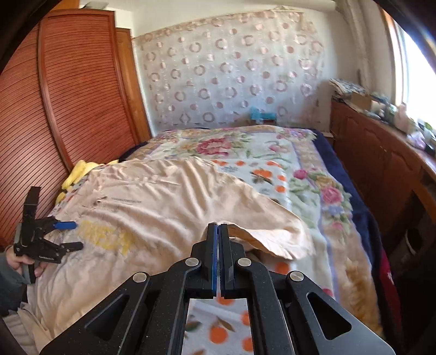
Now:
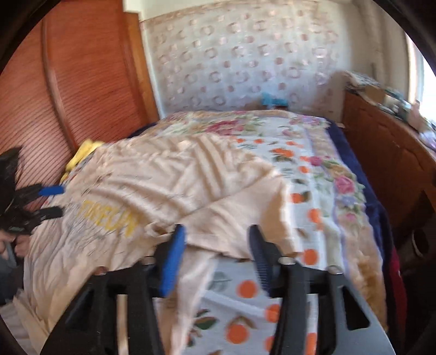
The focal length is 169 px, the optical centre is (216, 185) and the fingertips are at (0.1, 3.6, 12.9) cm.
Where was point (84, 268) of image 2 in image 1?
[86, 282]
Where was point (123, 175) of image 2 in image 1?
[117, 198]
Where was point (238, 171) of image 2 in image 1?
[218, 194]
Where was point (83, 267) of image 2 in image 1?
[85, 282]
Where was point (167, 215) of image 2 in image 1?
[158, 235]
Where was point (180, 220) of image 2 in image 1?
[169, 240]
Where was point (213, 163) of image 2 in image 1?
[197, 187]
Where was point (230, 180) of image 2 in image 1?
[212, 202]
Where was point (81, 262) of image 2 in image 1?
[83, 277]
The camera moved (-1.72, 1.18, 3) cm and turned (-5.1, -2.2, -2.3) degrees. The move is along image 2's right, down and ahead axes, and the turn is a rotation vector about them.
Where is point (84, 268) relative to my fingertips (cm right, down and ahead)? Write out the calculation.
Match in image 1: (86, 282)
Lens distortion: too large to triangulate
Depth ≈ 14.4 cm
Right of the camera ≈ -16.7 cm
Down from the camera ≈ 10.4 cm
Offset = (right, down, depth) - fingertips = (-16.7, 10.4, 14.4) - (0.1, 3.6, 12.9) = (-16.8, 6.8, 1.5) cm
Is that point where the fingertips would close? no
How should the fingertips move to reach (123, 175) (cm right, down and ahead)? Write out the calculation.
Match in image 1: (117, 198)
Lens distortion: too large to triangulate
Depth ≈ 29.5 cm
Right of the camera ≈ -18.2 cm
Down from the camera ≈ -2.0 cm
Offset = (right, down, depth) - fingertips = (-18.2, -2.0, 29.5) - (0.1, 3.6, 12.9) = (-18.3, -5.6, 16.6) cm
Is that point where the fingertips would close? no
